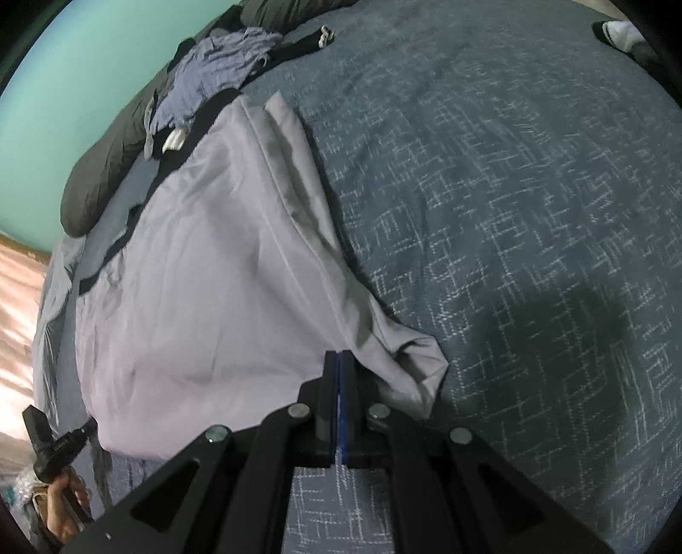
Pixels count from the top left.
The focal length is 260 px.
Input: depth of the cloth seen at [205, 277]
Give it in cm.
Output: 15.1
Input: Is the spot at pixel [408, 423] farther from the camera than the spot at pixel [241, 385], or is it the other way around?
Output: spot at pixel [241, 385]
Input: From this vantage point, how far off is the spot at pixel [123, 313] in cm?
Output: 20.1
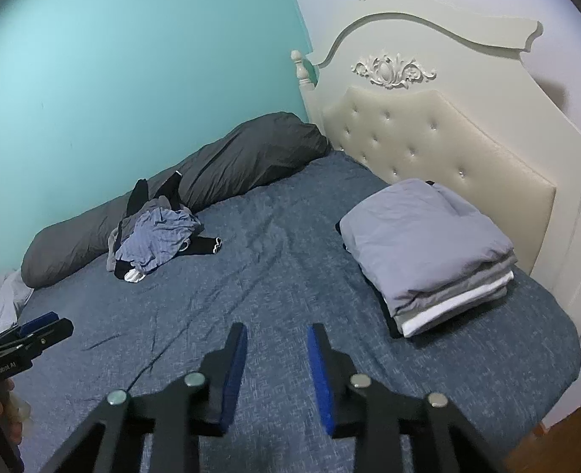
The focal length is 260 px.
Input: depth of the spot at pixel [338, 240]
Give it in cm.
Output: 71.6
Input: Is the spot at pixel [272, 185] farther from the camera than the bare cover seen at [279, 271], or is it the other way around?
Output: spot at pixel [272, 185]
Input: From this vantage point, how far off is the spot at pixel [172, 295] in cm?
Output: 70.5
